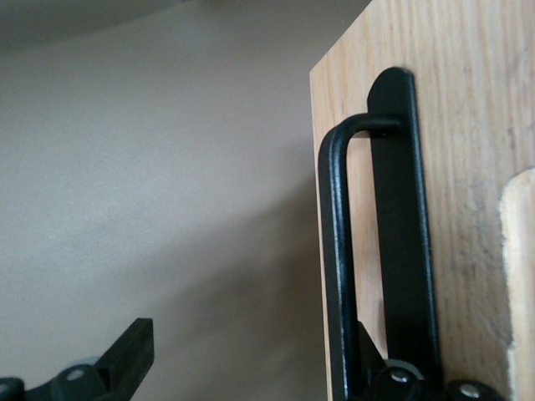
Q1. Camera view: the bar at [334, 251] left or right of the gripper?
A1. Right, that's it.

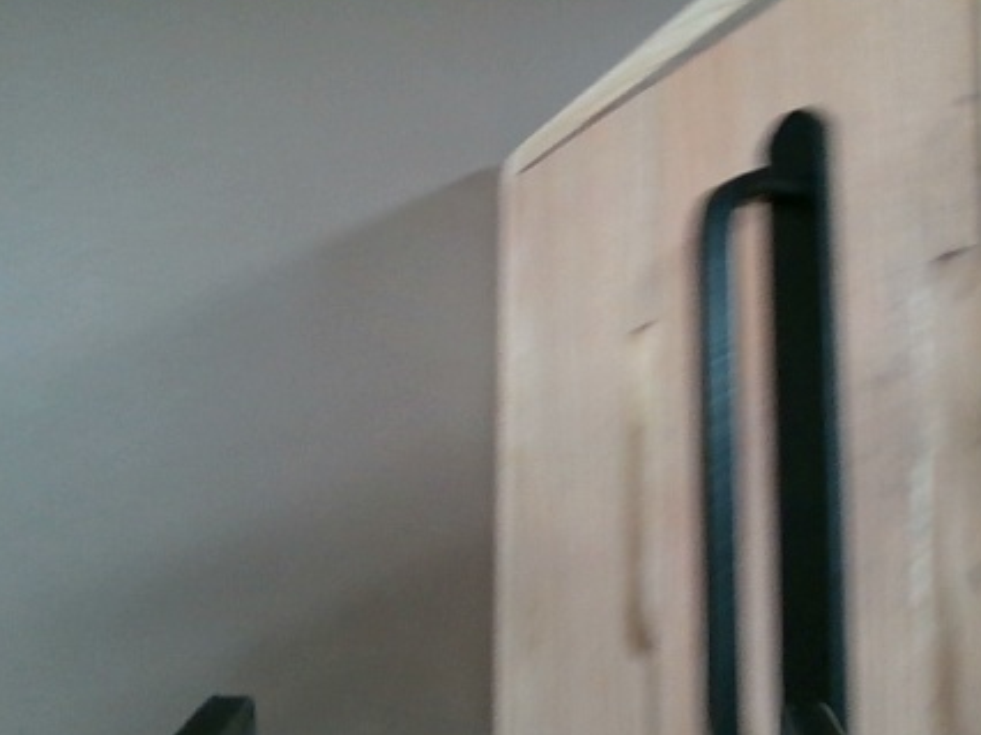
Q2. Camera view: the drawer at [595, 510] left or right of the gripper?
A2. Right, that's it.

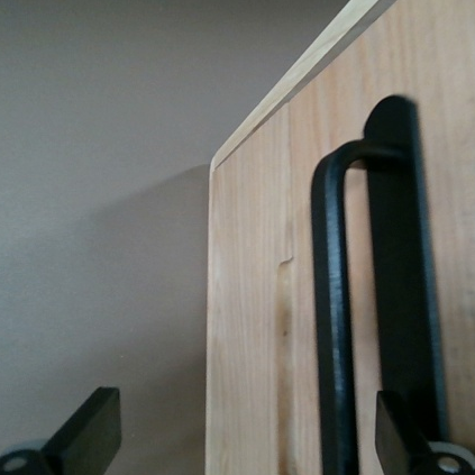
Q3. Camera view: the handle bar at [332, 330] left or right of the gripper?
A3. Right, that's it.

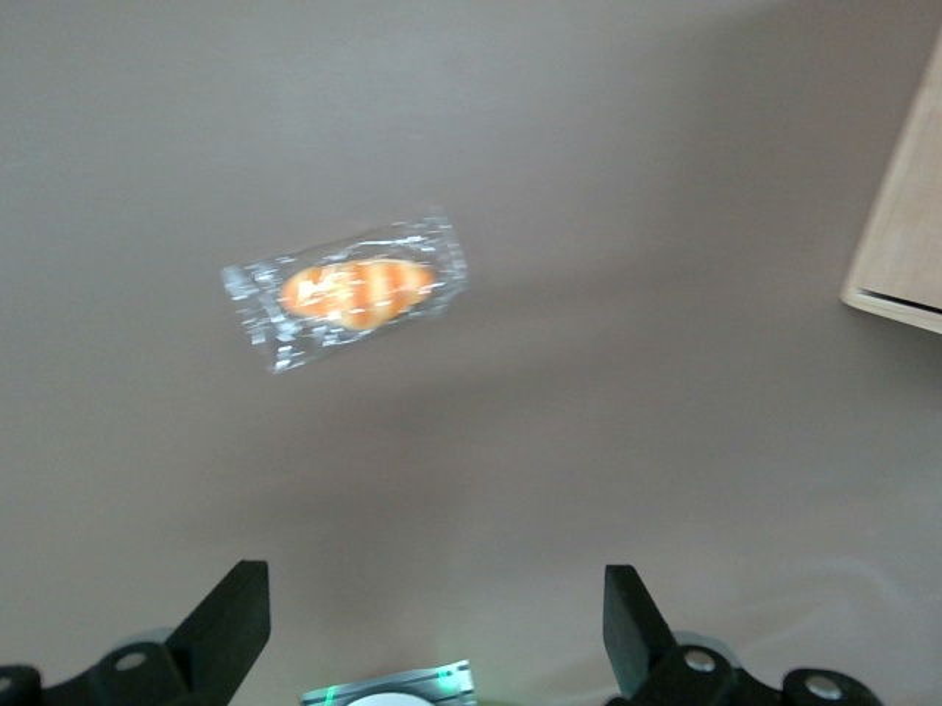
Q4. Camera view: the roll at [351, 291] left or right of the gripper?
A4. Left, that's it.

